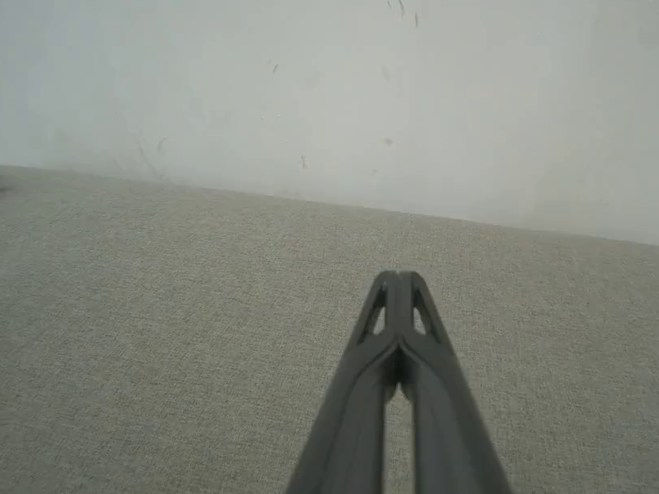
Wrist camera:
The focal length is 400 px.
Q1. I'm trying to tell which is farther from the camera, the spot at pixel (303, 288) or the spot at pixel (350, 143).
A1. The spot at pixel (350, 143)

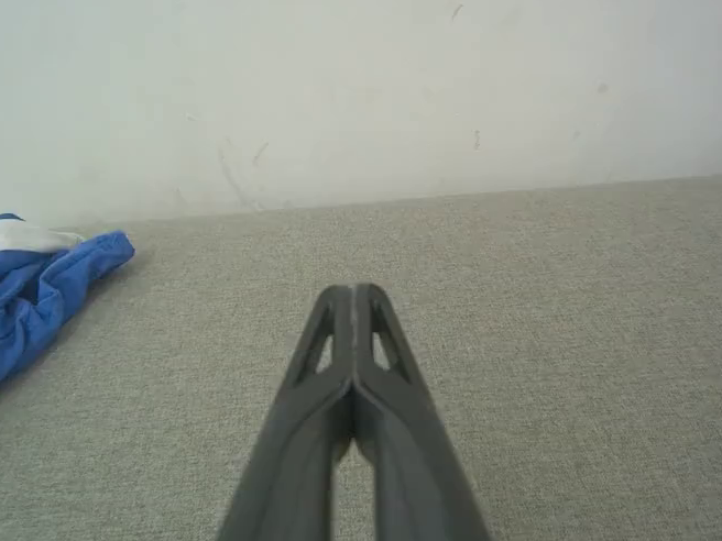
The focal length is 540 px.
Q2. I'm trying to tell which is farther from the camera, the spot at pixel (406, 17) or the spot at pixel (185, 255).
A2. The spot at pixel (406, 17)

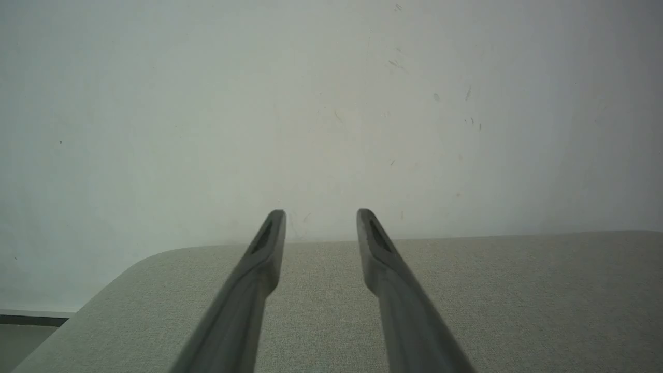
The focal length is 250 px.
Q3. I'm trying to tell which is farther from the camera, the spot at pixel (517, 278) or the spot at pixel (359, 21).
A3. The spot at pixel (359, 21)

